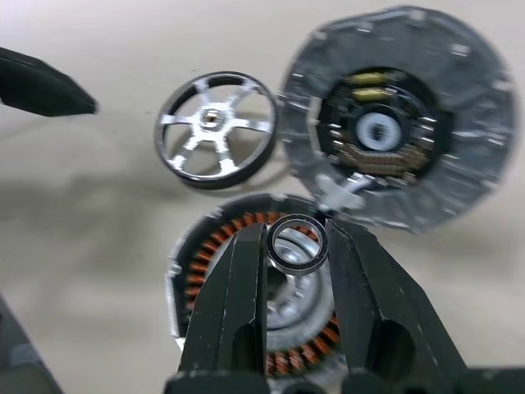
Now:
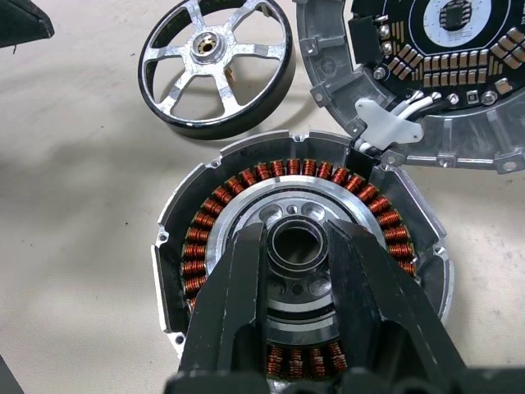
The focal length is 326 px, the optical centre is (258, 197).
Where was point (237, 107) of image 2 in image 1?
[233, 167]
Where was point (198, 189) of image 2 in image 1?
[200, 232]
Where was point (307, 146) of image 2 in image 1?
[284, 204]
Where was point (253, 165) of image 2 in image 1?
[241, 215]
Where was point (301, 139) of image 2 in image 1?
[279, 199]
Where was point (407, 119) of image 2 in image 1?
[352, 192]
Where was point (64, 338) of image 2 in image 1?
[88, 343]
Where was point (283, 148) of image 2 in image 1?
[265, 205]
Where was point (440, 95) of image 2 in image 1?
[372, 178]
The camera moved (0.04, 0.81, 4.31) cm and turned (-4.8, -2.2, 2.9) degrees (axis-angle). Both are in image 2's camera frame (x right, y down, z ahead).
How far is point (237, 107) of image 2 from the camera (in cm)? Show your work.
In image 1: (233, 167)
Lens distortion: small
Without the rotation = (233, 167) rotated by (4.8, 2.2, -2.9) degrees = (243, 140)
Disparity in y = 140 - 107 = 33 px
Pixels from centre = 140 - 197 = -57 px
Depth = (focal length * move down - pixels from centre * move ahead) / disparity = (326 * 0.81 - (-57) * 4.31) / 33 = (264.06 - (-245.67)) / 33 = 509.73 / 33 = 15.4 cm
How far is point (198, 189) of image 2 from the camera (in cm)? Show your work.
In image 1: (200, 232)
Lens distortion: small
Without the rotation = (200, 232) rotated by (4.8, 2.2, -2.9) degrees = (214, 207)
Disparity in y = 207 - 189 = 18 px
Pixels from centre = 207 - 197 = 10 px
Depth = (focal length * move down - pixels from centre * move ahead) / disparity = (326 * 0.81 - 10 * 4.31) / 18 = (264.06 - 43.1) / 18 = 220.96 / 18 = 12.3 cm
